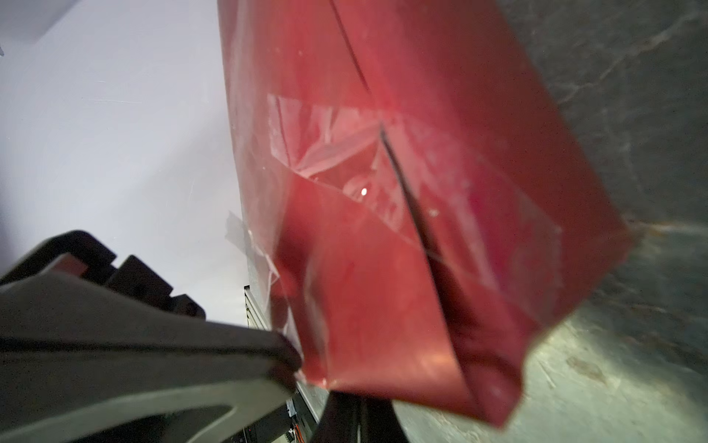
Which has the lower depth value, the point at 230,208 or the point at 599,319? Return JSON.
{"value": "point at 599,319"}

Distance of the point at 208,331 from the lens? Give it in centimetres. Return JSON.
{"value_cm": 6.6}

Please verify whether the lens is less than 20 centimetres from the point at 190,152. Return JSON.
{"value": false}

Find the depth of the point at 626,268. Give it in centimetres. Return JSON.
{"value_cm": 7.8}

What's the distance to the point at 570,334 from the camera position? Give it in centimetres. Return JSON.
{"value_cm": 9.2}

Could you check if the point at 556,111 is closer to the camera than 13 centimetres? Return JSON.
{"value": true}

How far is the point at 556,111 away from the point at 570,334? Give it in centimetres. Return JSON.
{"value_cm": 7.6}

